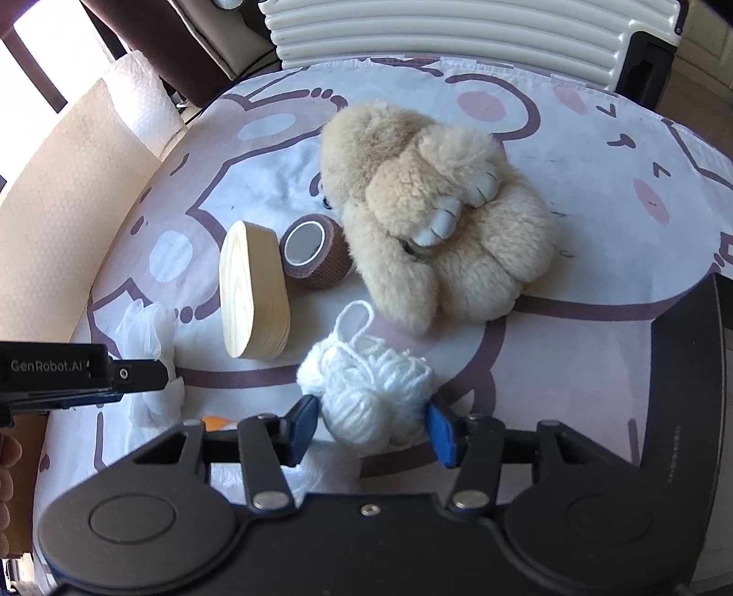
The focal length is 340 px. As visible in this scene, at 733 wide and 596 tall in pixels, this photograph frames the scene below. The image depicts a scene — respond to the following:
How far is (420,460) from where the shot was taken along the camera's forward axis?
6.44 inches

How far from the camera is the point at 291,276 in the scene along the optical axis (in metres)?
0.19

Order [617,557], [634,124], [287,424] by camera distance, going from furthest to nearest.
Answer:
[634,124] → [287,424] → [617,557]

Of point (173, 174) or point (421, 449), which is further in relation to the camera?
point (173, 174)

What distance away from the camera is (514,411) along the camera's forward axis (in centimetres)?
16.4

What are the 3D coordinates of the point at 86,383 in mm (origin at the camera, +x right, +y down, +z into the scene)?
(-125, 28, 108)

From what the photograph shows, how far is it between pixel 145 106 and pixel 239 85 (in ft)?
0.44

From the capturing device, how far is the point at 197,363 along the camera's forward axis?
0.21 m

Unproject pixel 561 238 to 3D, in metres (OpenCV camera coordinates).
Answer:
(0.125, -0.053, 0.198)

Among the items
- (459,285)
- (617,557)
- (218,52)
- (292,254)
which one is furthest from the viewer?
(218,52)

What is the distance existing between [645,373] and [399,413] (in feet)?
0.51

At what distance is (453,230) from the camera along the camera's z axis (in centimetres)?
15.3

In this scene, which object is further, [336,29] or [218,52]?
[218,52]

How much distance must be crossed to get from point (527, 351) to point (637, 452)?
94 mm

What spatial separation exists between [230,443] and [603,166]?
31.2 centimetres

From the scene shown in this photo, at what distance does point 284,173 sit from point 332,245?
0.12 m

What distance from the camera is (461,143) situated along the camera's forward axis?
0.15 m

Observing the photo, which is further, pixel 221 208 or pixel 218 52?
pixel 218 52

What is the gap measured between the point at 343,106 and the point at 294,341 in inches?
9.42

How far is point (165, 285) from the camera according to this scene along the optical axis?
0.24 meters

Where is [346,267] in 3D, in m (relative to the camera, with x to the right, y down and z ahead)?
(-0.016, -0.030, 0.201)

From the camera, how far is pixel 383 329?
194 mm

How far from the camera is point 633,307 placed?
17.2 cm
